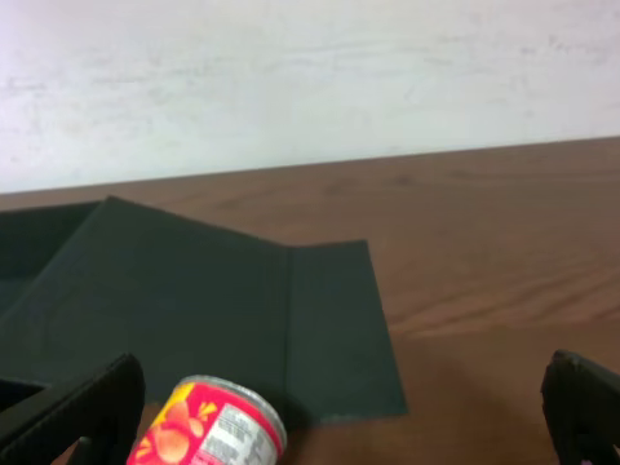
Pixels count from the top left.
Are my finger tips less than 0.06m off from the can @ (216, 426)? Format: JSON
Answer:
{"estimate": false}
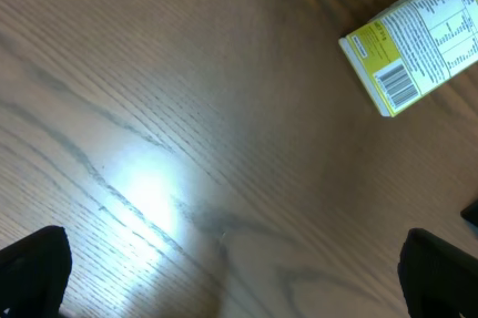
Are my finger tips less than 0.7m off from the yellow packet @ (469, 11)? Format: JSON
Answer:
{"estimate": true}
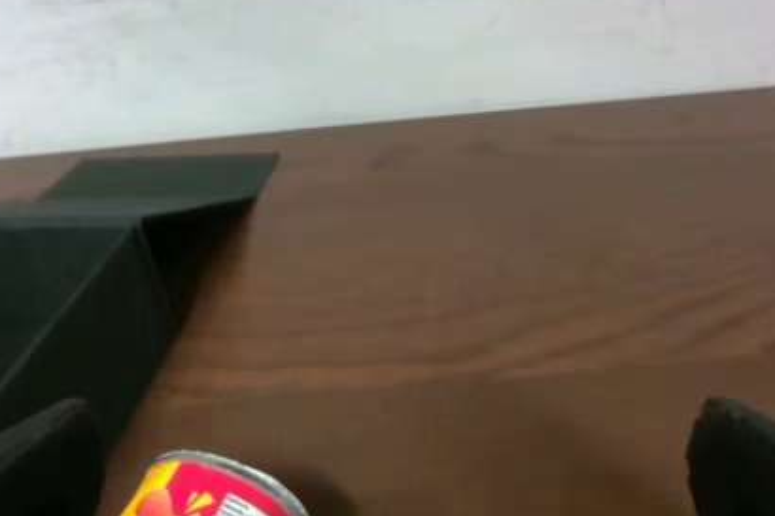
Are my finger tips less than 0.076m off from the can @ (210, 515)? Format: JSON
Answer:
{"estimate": false}
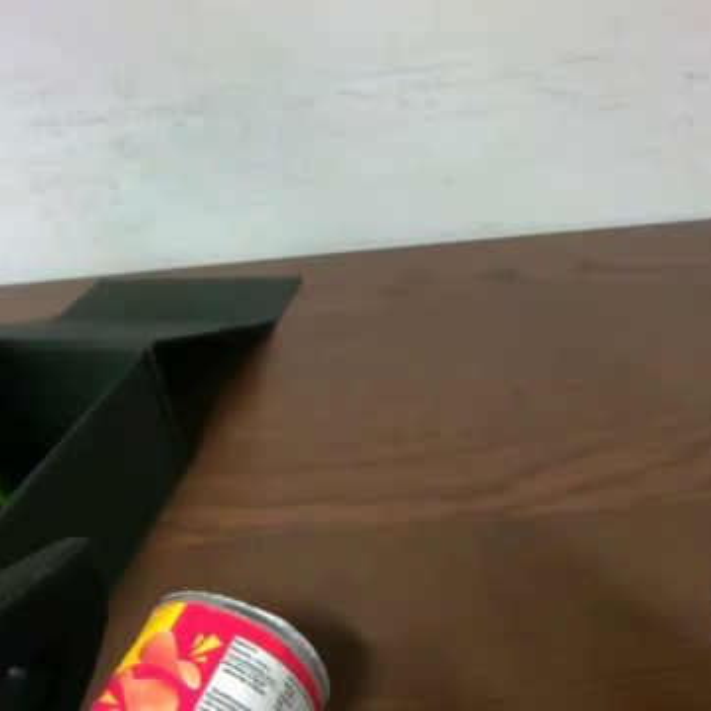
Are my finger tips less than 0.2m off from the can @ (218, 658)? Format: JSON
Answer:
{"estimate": true}
